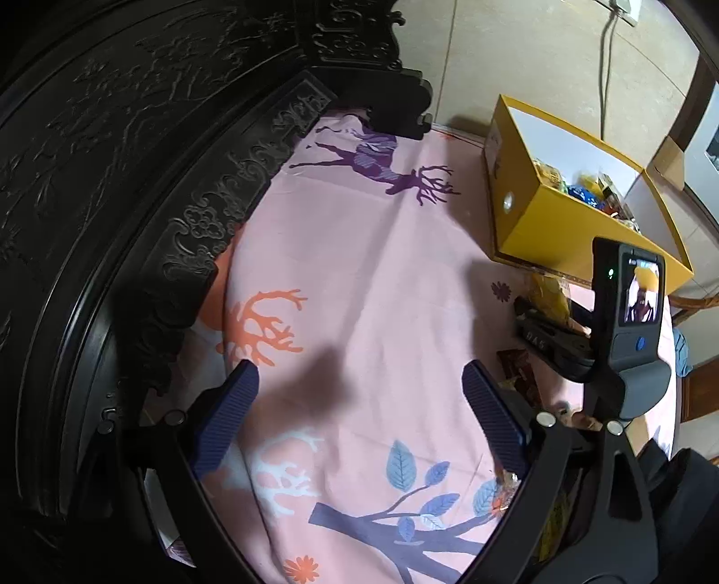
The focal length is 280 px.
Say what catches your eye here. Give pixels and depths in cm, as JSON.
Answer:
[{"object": "yellow box", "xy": [530, 225], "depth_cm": 23.0}, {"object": "pink tablecloth", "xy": [360, 270], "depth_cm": 28.7}]

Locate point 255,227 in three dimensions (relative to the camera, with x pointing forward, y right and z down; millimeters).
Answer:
(291, -115, -66)

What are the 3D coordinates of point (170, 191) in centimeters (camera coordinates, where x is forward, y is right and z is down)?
(18.8, -16.2, -8.2)

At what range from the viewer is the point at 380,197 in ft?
1.107

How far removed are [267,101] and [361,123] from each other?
0.198m

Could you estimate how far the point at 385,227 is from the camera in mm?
313

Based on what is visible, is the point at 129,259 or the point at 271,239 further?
the point at 271,239

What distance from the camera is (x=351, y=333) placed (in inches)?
10.04

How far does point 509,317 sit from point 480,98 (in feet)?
1.266

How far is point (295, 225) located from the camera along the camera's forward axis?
31.4 cm

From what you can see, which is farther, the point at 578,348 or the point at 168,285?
the point at 168,285

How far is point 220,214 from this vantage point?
226 millimetres

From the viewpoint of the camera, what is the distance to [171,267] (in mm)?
188

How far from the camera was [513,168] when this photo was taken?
250mm

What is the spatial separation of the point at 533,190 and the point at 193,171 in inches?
12.17

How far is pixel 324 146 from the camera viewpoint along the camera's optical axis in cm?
38.5

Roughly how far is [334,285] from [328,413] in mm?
126

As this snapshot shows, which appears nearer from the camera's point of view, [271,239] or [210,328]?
[210,328]
